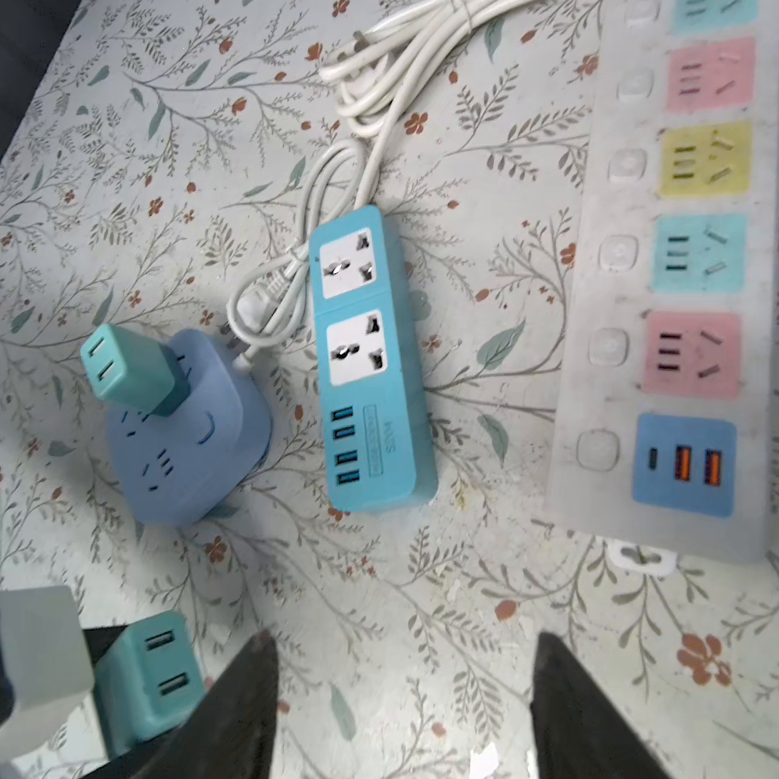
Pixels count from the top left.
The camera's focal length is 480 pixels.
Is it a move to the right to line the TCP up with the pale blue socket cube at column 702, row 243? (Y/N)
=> Y.
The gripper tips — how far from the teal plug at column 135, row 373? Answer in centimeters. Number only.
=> 23.0
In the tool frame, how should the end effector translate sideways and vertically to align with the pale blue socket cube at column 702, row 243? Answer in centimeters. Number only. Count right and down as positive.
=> 12.8, -4.8
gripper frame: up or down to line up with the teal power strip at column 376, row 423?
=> down
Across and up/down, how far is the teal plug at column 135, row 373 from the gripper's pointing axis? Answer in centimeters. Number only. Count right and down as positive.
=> -14.5, 2.3
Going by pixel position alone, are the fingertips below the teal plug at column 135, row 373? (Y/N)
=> Y.
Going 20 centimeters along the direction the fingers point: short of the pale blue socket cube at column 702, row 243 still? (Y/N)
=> N.
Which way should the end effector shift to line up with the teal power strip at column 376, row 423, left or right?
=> left
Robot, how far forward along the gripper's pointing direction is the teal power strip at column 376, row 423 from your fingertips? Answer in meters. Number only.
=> 0.145
